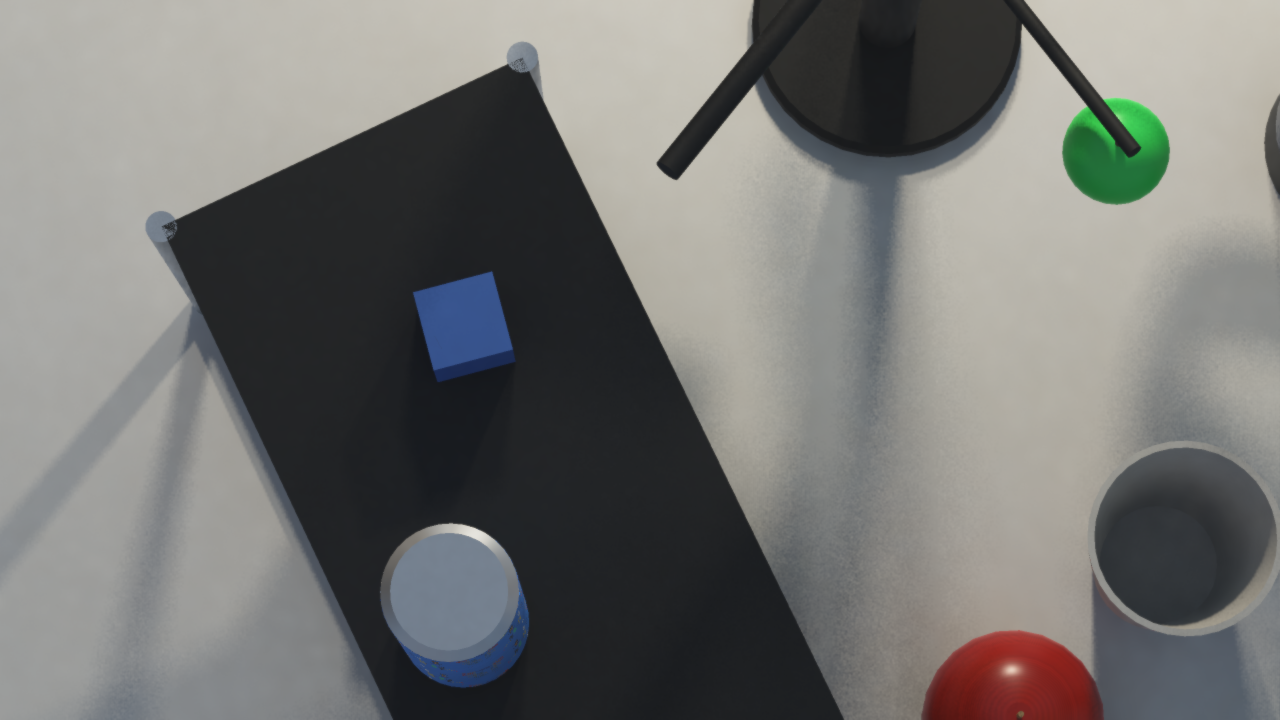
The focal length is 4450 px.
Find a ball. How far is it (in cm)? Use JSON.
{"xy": [1108, 160], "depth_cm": 176.1}
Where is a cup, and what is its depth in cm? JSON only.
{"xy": [1184, 539], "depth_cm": 202.0}
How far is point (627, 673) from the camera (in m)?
1.82
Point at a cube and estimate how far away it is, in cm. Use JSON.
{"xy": [464, 326], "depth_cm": 181.2}
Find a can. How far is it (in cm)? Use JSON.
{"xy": [455, 605], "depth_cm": 169.4}
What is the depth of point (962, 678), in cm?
195.1
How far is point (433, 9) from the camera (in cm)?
206.3
